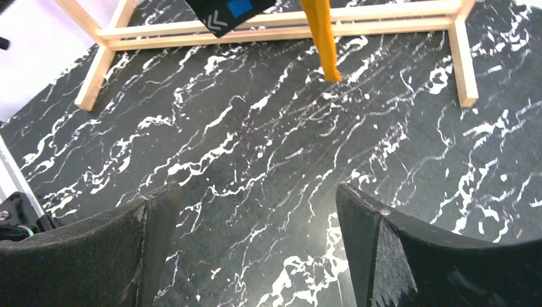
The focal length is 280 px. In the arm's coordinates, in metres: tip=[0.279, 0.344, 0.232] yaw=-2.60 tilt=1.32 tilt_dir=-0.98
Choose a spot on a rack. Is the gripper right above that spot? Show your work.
Rack: at (433, 15)
Where the gripper would land: (301, 242)
Error right in the image ≈ 0.214 m
Error up in the image ≈ 0.301 m
Image right, in the arm's axes = (cos(yaw), sin(yaw)) = (cos(-2.60), sin(-2.60)) = (-0.857, -0.516)
Image up, in the arm's axes = (-sin(yaw), cos(yaw)) = (0.516, -0.857)
Move = error right × image right + error up × image up = 0.214 × (-0.857, -0.516) + 0.301 × (0.516, -0.857) = (-0.028, -0.368) m
New position = tip + move = (0.279, 0.344) + (-0.028, -0.368) = (0.251, -0.024) m
Length of the move = √((-0.028)² + (-0.368)²) = 0.369 m
Lined up (within 0.02 m)? 0.369 ≥ 0.02, so no
